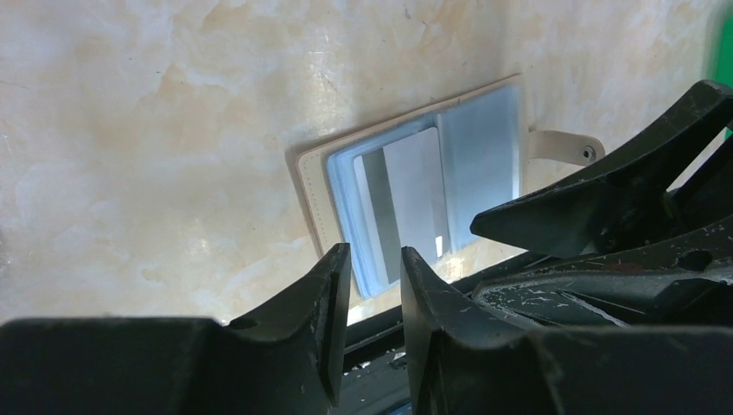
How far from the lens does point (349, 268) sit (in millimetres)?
140

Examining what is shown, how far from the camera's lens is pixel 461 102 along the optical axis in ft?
0.717

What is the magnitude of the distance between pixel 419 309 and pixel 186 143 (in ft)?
0.411

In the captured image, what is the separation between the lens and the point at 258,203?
0.182 metres

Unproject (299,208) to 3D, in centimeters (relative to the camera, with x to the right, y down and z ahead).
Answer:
(-3.8, 0.1, 19.4)

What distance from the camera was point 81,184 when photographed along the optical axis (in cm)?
14.5

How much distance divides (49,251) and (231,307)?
8.0 cm

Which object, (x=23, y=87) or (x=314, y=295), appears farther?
(x=23, y=87)

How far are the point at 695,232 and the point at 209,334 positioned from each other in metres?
0.159

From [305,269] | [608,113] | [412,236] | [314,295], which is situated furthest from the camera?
[608,113]

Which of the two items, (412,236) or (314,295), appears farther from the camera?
(412,236)

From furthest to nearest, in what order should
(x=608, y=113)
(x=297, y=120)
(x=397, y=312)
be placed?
(x=608, y=113) > (x=397, y=312) > (x=297, y=120)

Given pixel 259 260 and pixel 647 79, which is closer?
pixel 259 260

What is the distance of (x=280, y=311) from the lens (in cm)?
8.1

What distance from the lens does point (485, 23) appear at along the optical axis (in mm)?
210

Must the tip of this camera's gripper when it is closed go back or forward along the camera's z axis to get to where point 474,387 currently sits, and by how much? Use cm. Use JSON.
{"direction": "back", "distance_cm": 9.9}

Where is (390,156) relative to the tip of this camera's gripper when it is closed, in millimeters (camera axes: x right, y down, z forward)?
(10, -47, 52)

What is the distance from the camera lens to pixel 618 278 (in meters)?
0.137

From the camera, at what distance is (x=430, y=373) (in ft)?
0.226

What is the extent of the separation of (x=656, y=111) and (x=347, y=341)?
0.333 metres

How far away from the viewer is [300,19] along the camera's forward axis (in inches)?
6.40

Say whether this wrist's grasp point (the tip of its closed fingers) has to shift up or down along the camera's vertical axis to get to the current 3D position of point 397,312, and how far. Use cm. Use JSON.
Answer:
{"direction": "down", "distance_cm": 5.4}

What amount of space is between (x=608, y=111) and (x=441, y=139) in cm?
17.4

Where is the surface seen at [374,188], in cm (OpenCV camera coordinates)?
(0.1, -1.0, 20.3)

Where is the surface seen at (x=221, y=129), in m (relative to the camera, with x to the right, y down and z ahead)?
(-0.066, -0.034, 0.163)

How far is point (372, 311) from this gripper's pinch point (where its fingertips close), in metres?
0.109

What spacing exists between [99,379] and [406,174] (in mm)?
188
